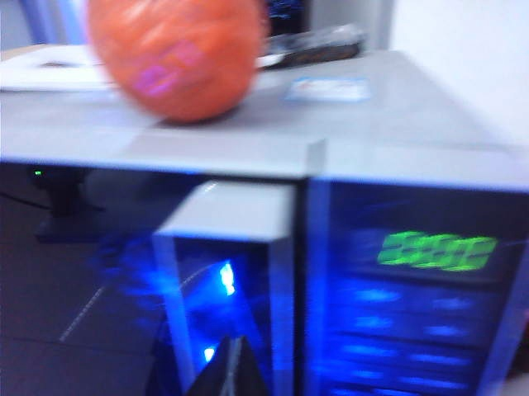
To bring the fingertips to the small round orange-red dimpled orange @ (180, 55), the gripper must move 0.03 metres to the left, 0.05 metres up and 0.08 metres forward.
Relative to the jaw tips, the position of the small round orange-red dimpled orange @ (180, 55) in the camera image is higher.
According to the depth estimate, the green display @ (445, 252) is 0.14 metres from the camera.
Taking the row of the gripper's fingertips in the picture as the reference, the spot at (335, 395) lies below it.
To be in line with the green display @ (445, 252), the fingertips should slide 0.07 metres to the right.
